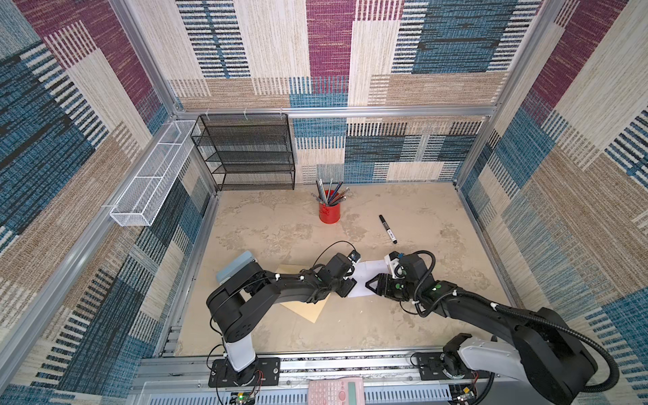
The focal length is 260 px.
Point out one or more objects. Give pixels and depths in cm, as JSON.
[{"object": "red pen cup", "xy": [329, 213], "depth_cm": 103.6}, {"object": "pink calculator", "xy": [333, 391], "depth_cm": 70.7}, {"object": "black wire shelf rack", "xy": [240, 151], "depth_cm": 110.5}]
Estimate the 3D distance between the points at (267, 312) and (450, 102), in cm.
95.0
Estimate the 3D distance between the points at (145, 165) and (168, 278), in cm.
40.8
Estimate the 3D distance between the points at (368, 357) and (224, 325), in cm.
50.9
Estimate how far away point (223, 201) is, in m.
1.200
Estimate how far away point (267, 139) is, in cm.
107.7
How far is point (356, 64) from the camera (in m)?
0.840
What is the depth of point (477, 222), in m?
1.135
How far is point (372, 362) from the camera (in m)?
0.786
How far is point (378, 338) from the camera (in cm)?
80.7
